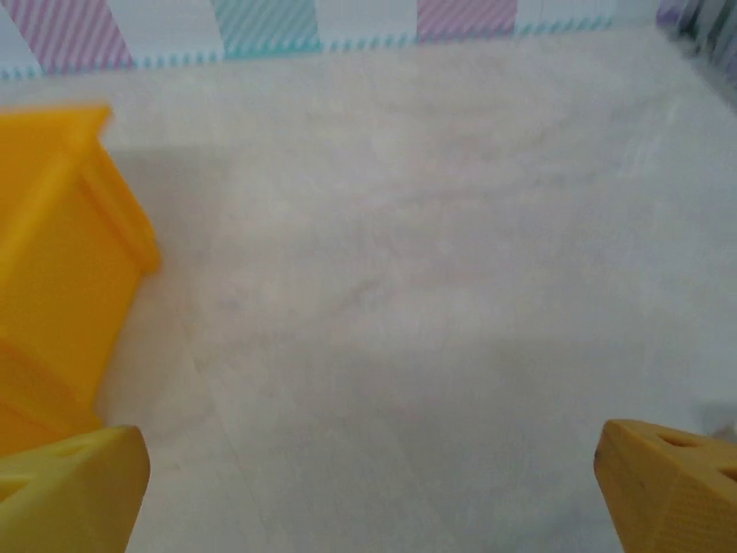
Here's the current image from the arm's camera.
how much left or right till im lined up with the yellow-orange bin near <58, 255>
(a) right by 11.7 cm
(b) left by 11.7 cm
b
In gripper-forward terms, how far away is the yellow-orange bin near <58, 255> from the tips?
(a) 17.1 cm
(b) 4.5 cm
(c) 8.7 cm
c
